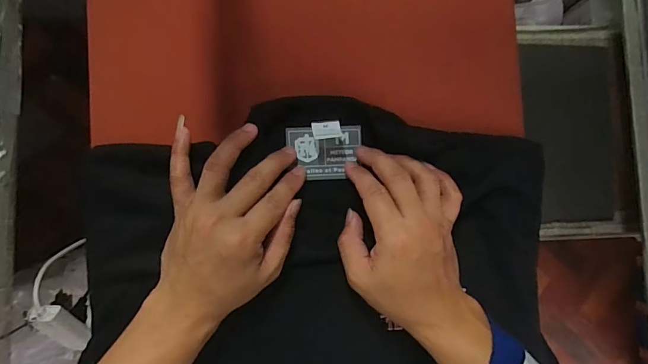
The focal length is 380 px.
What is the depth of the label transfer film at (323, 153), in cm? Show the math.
Edges: (286, 144), (361, 144)
Real span ≈ 6.7 cm
Apparent span = 361 − 286 = 75 px
Depth = focal length × real span / apparent span = 380 × 6.7 / 75 = 33.9 cm
